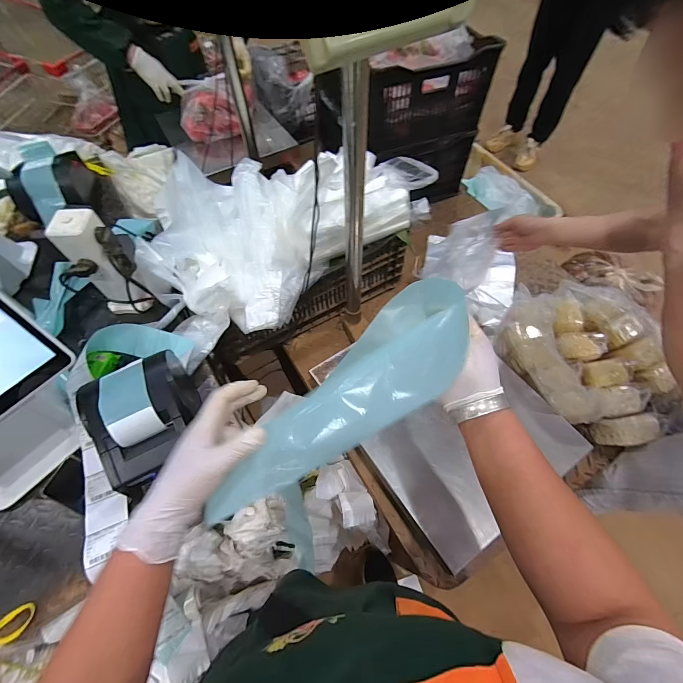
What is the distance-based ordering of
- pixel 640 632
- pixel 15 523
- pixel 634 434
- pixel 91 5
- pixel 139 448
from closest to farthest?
pixel 640 632 → pixel 139 448 → pixel 15 523 → pixel 634 434 → pixel 91 5

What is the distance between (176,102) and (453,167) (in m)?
1.025

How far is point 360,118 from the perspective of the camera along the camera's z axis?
51.4 centimetres

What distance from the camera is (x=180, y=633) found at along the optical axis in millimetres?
681

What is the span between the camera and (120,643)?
0.941ft

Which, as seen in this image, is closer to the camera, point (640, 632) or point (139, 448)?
point (640, 632)

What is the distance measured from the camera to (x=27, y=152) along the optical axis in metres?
0.917

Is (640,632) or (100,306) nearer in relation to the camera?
(640,632)

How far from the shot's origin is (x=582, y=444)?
2.332ft

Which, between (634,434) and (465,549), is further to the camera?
(634,434)

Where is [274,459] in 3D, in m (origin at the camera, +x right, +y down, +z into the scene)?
(-0.064, 0.113, 0.332)

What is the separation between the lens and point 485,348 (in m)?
0.385

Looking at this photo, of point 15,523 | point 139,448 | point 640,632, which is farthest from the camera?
point 15,523

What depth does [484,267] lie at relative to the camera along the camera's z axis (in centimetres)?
92.4

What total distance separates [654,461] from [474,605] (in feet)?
2.621

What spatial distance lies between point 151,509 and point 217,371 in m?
0.929

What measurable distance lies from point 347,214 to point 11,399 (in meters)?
0.626

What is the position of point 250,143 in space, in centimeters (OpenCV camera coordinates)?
(-28.1, -61.2, 107.0)

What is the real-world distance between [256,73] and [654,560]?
7.383 feet

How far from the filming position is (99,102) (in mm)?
1695

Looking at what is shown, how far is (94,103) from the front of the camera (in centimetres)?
168.6

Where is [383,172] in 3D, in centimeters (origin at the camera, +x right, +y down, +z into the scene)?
(9.9, -39.7, 81.2)

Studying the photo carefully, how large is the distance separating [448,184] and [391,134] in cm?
32.6
